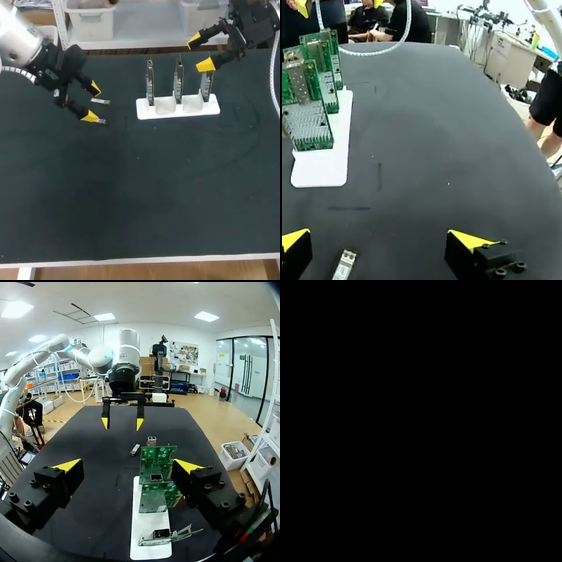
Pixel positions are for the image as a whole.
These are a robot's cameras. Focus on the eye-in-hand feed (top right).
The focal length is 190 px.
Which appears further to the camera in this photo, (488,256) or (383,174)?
(383,174)

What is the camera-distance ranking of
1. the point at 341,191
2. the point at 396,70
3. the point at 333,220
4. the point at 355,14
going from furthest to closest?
the point at 355,14, the point at 396,70, the point at 341,191, the point at 333,220

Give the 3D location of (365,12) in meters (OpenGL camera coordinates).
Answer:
(-0.479, 1.347, -1.553)

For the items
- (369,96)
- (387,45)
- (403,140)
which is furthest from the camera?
(387,45)

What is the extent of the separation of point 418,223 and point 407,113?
0.204 meters

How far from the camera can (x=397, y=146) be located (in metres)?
0.281

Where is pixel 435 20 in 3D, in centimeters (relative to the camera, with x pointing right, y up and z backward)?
(29.3, 168.0, -225.7)

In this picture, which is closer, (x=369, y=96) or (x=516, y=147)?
(x=516, y=147)

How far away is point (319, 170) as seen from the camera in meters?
0.224

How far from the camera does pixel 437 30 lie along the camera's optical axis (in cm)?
240.9

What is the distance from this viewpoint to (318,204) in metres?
0.192

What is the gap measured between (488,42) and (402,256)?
2.321m

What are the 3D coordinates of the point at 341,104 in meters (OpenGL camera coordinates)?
(-0.152, 0.074, -0.335)

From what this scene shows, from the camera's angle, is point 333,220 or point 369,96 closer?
point 333,220

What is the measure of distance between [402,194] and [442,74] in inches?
14.78

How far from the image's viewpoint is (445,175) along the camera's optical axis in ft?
0.845

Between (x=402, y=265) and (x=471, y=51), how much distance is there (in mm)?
2677

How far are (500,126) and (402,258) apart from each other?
1.028ft

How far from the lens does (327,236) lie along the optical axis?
0.551 ft

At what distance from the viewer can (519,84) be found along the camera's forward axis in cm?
191.2

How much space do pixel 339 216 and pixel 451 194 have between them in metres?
0.145

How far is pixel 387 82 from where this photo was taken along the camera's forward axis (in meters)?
0.419

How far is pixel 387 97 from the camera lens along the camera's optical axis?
0.372 meters
